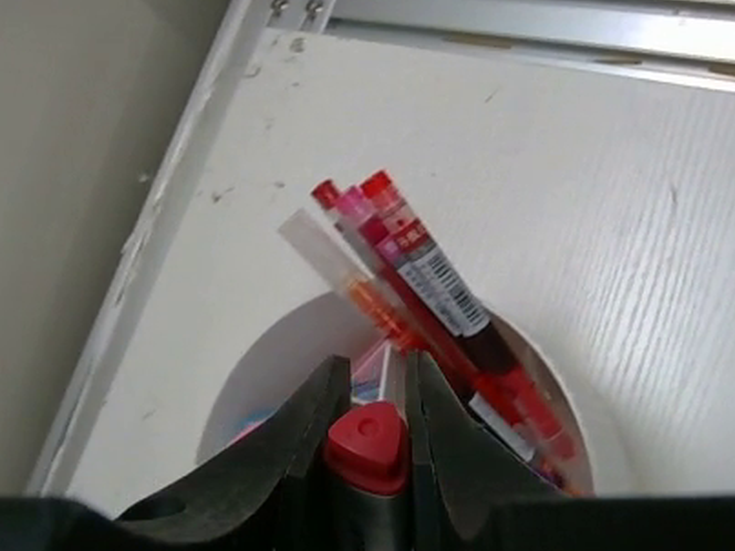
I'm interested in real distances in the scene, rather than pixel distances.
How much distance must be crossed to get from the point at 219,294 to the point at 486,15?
0.698 feet

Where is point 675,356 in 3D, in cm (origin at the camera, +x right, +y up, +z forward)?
(12.3, -3.3, 28.2)

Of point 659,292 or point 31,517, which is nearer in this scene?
point 31,517

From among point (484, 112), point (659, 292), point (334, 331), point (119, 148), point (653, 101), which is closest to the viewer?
point (334, 331)

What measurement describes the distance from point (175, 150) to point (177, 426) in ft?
0.590

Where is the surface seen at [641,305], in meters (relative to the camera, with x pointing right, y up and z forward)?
(0.114, -0.013, 0.294)

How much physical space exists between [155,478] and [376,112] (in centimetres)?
23.1

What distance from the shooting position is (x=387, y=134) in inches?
15.03

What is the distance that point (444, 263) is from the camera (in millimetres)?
213

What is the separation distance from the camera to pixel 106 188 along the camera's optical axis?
475 mm

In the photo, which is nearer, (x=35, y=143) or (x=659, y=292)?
(x=659, y=292)

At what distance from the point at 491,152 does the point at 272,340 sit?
15.1cm

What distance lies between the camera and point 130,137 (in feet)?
1.577

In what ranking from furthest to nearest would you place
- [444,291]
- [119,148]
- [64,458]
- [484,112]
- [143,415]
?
[119,148]
[64,458]
[143,415]
[484,112]
[444,291]

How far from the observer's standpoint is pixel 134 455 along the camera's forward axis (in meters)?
0.408

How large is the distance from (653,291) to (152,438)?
276 millimetres

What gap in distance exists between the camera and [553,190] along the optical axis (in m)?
0.327

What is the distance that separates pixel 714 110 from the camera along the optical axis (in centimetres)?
30.1

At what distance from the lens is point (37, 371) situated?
0.466 m

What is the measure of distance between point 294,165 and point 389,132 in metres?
0.060

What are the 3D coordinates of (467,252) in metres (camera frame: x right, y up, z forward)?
(0.048, 0.011, 0.340)

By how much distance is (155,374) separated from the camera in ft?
1.366

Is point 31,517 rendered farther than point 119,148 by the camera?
No
